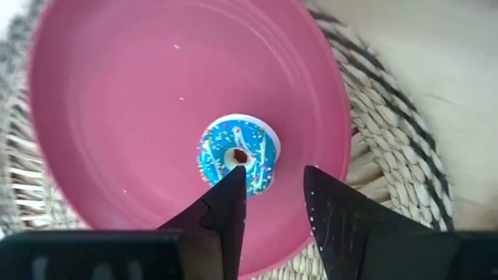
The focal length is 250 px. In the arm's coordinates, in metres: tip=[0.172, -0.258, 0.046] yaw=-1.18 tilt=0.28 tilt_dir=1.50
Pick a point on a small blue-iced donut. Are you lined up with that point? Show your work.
Small blue-iced donut: pixel (237, 154)
Where the gripper would land: (283, 158)
Error right in the image ≈ -0.027 m
Error up in the image ≈ 0.001 m
Image right, in the arm's axes = (cos(yaw), sin(yaw)) = (cos(-1.18), sin(-1.18)) = (0.381, -0.925)
Image up, in the arm's axes = (-sin(yaw), cos(yaw)) = (0.925, 0.381)
Move = error right * image right + error up * image up = -0.027 * (0.381, -0.925) + 0.001 * (0.925, 0.381) = (-0.009, 0.025) m
Target = tip + move = (0.172, -0.258) + (-0.009, 0.025) = (0.163, -0.233) m
Length of the move = sqrt((-0.009)^2 + 0.025^2) = 0.027 m
Lined up (within 0.02 m)? 0.027 >= 0.02, so no
